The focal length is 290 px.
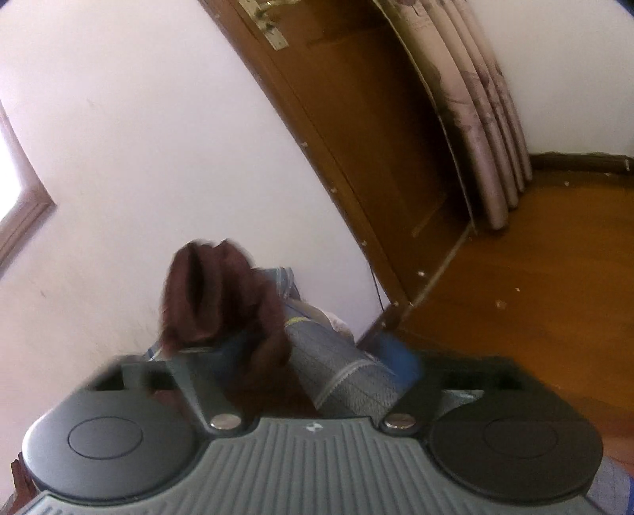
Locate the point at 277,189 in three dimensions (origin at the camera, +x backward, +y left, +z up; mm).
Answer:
(-623, 77, 173)

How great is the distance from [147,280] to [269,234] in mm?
274

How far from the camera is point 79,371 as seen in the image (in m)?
0.436

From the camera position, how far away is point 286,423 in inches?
2.25

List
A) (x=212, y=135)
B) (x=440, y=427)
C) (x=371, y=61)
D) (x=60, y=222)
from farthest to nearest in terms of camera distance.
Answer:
1. (x=371, y=61)
2. (x=212, y=135)
3. (x=60, y=222)
4. (x=440, y=427)

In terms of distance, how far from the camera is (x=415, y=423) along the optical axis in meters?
0.056

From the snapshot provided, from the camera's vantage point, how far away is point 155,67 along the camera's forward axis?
439mm

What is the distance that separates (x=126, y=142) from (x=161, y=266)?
0.838ft

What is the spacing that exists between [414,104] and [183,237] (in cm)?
81.0

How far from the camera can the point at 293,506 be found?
0.035 meters

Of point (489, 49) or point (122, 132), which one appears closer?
point (122, 132)

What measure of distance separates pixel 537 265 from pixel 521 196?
1.370ft

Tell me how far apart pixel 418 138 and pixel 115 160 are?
0.848 meters

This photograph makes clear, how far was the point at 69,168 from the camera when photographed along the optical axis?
15.34 inches

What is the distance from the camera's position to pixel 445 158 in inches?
36.68

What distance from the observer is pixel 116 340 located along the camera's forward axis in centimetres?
47.9

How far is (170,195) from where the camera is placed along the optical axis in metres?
0.509

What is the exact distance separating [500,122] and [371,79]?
54.7cm

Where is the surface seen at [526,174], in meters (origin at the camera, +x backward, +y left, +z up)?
(-0.987, -0.921, 0.406)

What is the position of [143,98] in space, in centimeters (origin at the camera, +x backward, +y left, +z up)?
(-44.2, 33.4, 33.8)

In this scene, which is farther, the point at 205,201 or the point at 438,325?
the point at 438,325

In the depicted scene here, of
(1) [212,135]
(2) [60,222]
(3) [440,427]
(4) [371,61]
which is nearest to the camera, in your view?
(3) [440,427]

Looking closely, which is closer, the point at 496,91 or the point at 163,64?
the point at 163,64
